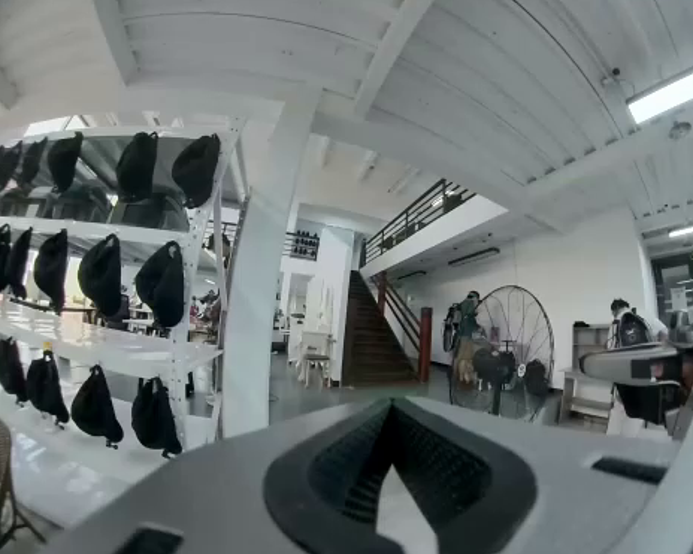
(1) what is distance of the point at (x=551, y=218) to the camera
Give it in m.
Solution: 2.23 meters
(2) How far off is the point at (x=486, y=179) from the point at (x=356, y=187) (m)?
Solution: 7.13 meters
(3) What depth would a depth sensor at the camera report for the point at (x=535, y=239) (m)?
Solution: 2.96 meters
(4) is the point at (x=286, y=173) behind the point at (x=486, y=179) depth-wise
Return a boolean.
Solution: false
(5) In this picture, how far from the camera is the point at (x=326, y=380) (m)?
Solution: 3.36 meters
